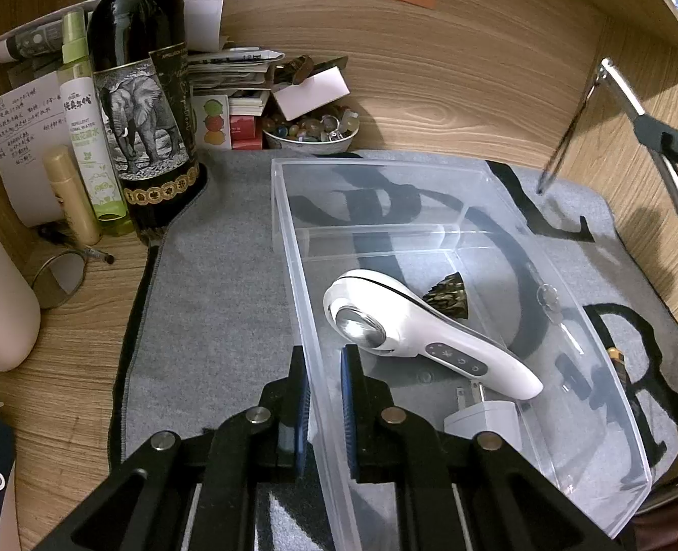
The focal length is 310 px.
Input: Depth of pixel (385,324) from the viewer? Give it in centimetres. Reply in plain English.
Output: 16.1 centimeters or so.
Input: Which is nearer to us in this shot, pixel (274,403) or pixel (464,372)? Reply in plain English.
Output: The closer one is pixel (274,403).
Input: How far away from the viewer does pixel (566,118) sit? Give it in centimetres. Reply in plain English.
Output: Close to 38.9 centimeters.
